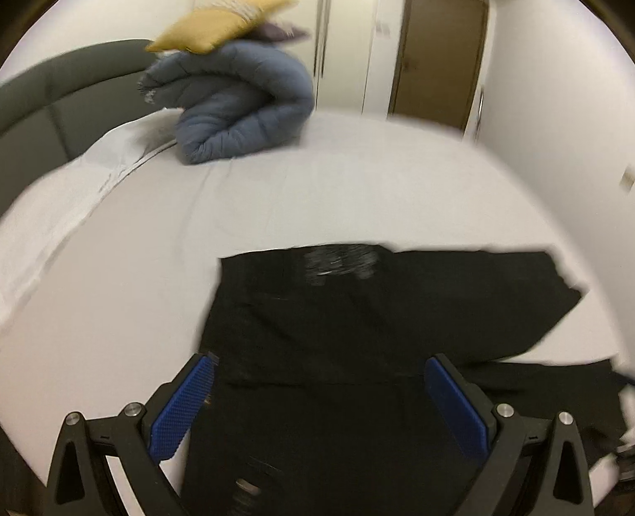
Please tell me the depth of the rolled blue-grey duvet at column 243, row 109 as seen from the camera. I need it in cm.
It's roughly 69.2 cm from the lens.
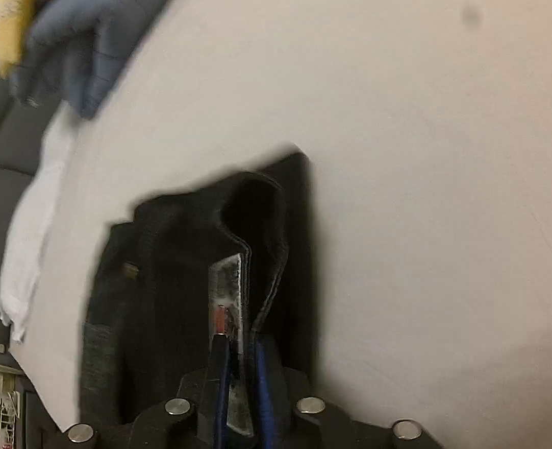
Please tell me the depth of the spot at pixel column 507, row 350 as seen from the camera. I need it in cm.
It's roughly 9.1 cm from the lens.
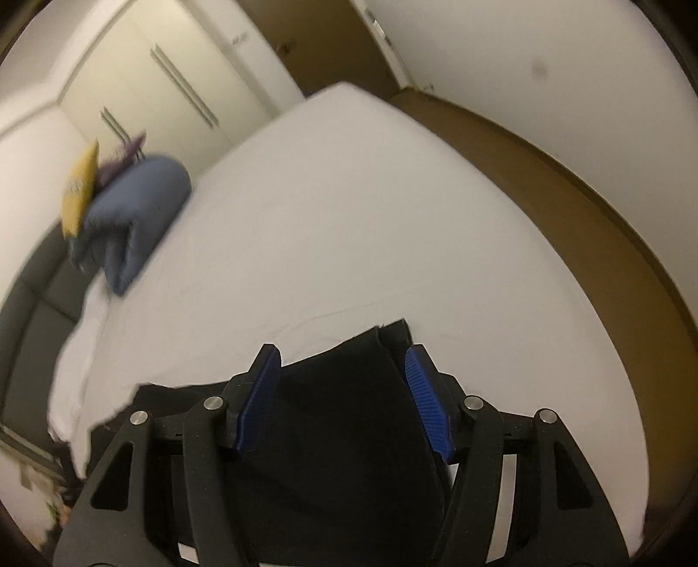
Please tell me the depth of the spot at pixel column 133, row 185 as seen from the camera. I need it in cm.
It's roughly 56.0 cm from the lens.
